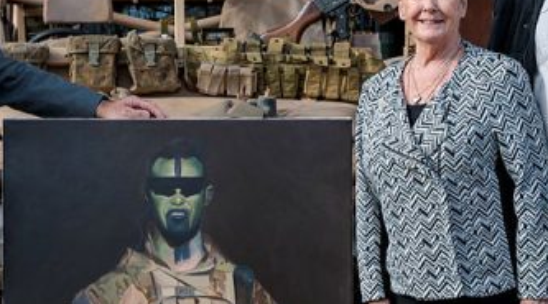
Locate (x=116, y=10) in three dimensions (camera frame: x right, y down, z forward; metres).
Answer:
(-0.82, -0.73, 6.84)

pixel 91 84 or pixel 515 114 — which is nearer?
pixel 515 114

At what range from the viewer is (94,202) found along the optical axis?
130 inches

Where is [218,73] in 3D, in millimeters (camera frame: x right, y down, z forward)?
(-195, -274, 4617)

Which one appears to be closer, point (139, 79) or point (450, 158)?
point (450, 158)

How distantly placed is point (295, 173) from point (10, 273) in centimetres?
76

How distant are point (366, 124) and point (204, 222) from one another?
0.49m

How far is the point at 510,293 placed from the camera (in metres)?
3.30

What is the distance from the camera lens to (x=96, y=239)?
3297mm

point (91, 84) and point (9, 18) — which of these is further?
point (9, 18)

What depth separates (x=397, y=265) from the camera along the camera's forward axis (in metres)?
3.34

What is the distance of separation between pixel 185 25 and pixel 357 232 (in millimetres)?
2720

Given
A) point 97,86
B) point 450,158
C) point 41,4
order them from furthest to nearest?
1. point 41,4
2. point 97,86
3. point 450,158

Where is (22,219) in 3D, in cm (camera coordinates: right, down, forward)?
(-63, 17, 328)

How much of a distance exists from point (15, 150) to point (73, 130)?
0.15 meters

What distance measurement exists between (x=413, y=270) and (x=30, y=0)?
398cm

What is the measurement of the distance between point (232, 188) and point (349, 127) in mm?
332

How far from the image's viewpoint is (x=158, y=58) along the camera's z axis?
461cm

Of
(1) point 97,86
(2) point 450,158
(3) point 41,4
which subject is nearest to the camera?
(2) point 450,158

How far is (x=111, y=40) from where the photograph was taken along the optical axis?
464 cm

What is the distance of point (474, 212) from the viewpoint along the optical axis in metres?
3.26

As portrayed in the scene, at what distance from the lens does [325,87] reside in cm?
470

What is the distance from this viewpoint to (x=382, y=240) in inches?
136
